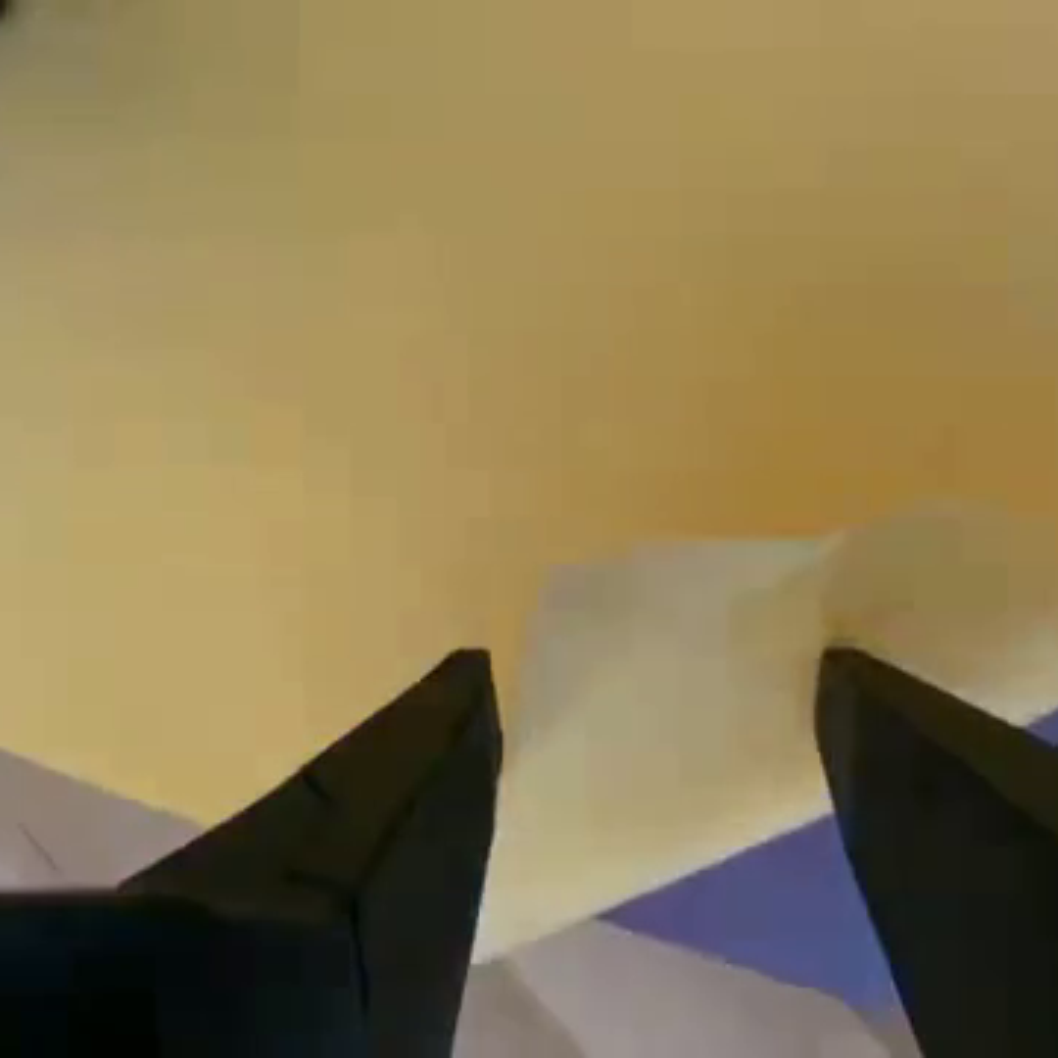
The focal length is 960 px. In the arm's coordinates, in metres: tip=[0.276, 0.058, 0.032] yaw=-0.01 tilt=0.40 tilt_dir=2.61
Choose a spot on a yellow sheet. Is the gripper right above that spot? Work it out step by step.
Yellow sheet: pixel (339, 310)
Going straight down, the gripper lands at: (743, 616)
Offset right in the picture ≈ -0.066 m
Offset up in the picture ≈ 0.047 m
Picture right, in the arm's axes = (cos(yaw), sin(yaw)) = (cos(-0.01), sin(-0.01)) = (1.000, -0.010)
Picture up, in the arm's axes = (-sin(yaw), cos(yaw)) = (0.010, 1.000)
Move = offset right × picture right + offset up × picture up = -0.066 × (1.000, -0.010) + 0.047 × (0.010, 1.000) = (-0.066, 0.048) m
Goal = tip + move = (0.276, 0.058) + (-0.066, 0.048) = (0.210, 0.106) m
Distance to move = √((-0.066)² + 0.048²) = 0.082 m
Lined up (within 0.02 m)? 0.082 ≥ 0.02, so no
